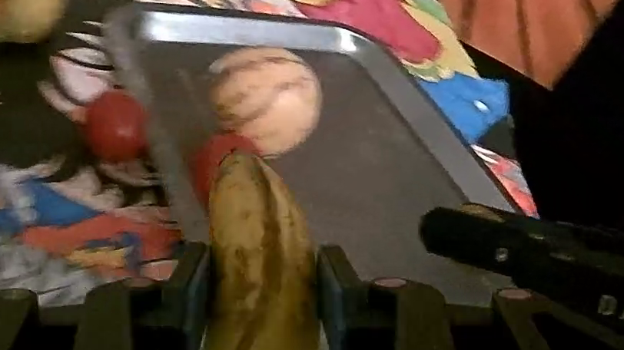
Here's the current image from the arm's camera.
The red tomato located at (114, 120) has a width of 2.5 centimetres.
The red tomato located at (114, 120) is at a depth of 22.2 centimetres.
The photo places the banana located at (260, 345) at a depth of 12.0 centimetres.
